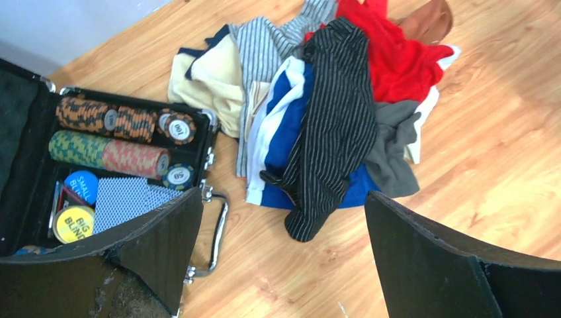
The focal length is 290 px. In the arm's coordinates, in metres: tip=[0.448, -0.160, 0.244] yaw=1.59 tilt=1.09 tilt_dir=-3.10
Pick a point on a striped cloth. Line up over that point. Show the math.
Striped cloth: pixel (335, 138)
Where the gripper would land: (290, 209)
Offset right in the picture ≈ 0.050 m
Offset up in the picture ≈ 0.076 m
Picture right, in the arm's axes = (cos(yaw), sin(yaw)) = (cos(1.59), sin(1.59)) = (-0.019, 1.000)
Picture up, in the arm's axes = (-sin(yaw), cos(yaw)) = (-1.000, -0.019)
Move = offset right × picture right + offset up × picture up = 0.050 × (-0.019, 1.000) + 0.076 × (-1.000, -0.019) = (-0.077, 0.049) m
Goal = tip + move = (0.448, -0.160) + (-0.077, 0.049) = (0.371, -0.111) m
Distance to move = √((-0.077)² + 0.049²) = 0.091 m
Lined up to begin with (within 0.02 m)? 0.091 ≥ 0.02, so no
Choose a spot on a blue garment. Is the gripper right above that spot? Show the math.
Blue garment: pixel (275, 199)
Where the gripper would land: (290, 209)
Offset right in the picture ≈ -0.020 m
Offset up in the picture ≈ 0.013 m
Picture right, in the arm's axes = (cos(yaw), sin(yaw)) = (cos(1.59), sin(1.59)) = (-0.019, 1.000)
Picture up, in the arm's axes = (-sin(yaw), cos(yaw)) = (-1.000, -0.019)
Move = offset right × picture right + offset up × picture up = -0.020 × (-0.019, 1.000) + 0.013 × (-1.000, -0.019) = (-0.013, -0.020) m
Goal = tip + move = (0.448, -0.160) + (-0.013, -0.020) = (0.435, -0.180) m
Distance to move = √((-0.013)² + (-0.020)²) = 0.024 m
Lined up (within 0.02 m)? 0.024 ≥ 0.02, so no
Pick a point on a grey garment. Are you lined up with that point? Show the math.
Grey garment: pixel (267, 43)
Where the gripper would land: (290, 209)
Offset right in the picture ≈ -0.029 m
Offset up in the picture ≈ 0.208 m
Picture right, in the arm's axes = (cos(yaw), sin(yaw)) = (cos(1.59), sin(1.59)) = (-0.019, 1.000)
Picture up, in the arm's axes = (-sin(yaw), cos(yaw)) = (-1.000, -0.019)
Move = offset right × picture right + offset up × picture up = -0.029 × (-0.019, 1.000) + 0.208 × (-1.000, -0.019) = (-0.207, -0.033) m
Goal = tip + move = (0.448, -0.160) + (-0.207, -0.033) = (0.241, -0.193) m
Distance to move = √((-0.207)² + (-0.033)²) = 0.210 m
Lined up (within 0.02 m)? 0.210 ≥ 0.02, so no
